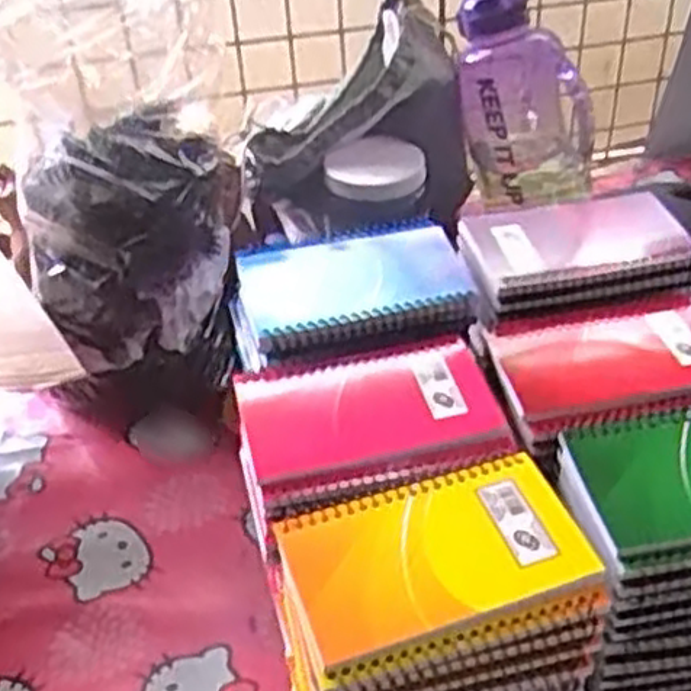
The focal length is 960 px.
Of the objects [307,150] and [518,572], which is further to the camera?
[307,150]

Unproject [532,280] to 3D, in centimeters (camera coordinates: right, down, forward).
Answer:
(11.0, -3.8, 56.1)

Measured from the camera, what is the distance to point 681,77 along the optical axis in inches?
44.64

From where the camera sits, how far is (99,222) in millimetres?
765

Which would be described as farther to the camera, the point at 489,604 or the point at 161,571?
the point at 161,571

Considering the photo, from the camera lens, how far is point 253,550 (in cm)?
74.4

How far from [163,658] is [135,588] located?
66 millimetres

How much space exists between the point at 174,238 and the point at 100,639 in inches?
12.36

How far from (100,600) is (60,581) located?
38 mm

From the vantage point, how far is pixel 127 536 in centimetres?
76.8

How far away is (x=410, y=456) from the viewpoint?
48.6 centimetres

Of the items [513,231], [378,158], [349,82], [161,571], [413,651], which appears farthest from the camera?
[349,82]

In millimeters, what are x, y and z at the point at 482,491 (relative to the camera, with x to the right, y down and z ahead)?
(66, 71, 461)

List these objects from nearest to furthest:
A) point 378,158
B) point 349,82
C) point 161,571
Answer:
point 161,571 → point 378,158 → point 349,82

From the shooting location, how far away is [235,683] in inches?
26.09

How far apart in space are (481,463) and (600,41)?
0.770m

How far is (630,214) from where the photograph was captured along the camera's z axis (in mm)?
630

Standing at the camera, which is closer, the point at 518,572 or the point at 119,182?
the point at 518,572

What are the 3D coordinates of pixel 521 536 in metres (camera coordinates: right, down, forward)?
(0.082, 0.088, 0.439)

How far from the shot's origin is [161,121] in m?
0.749

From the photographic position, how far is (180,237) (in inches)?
31.15

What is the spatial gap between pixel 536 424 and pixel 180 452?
1.421ft

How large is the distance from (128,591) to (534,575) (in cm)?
40.4
